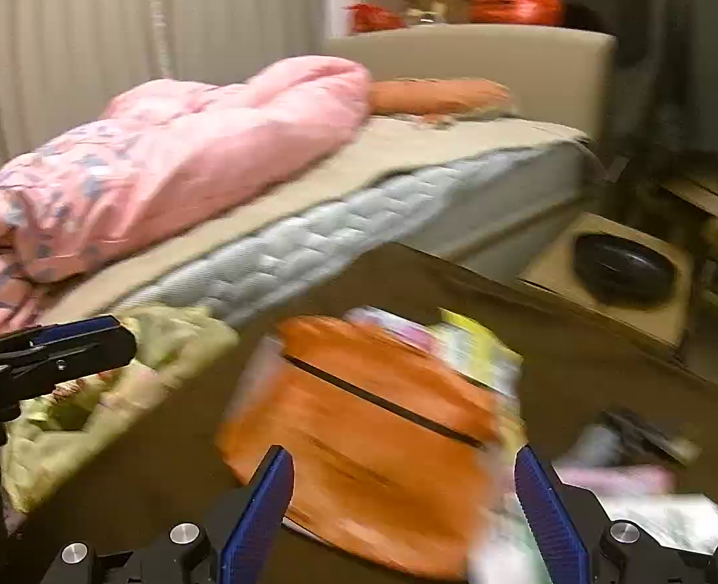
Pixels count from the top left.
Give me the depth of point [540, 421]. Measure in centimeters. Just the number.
23.6
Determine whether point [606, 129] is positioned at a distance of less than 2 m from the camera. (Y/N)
Y
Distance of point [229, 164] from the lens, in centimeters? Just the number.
56.7
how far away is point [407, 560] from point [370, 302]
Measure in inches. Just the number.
8.6
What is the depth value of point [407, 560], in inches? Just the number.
6.6
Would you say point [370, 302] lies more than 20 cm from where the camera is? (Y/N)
Y
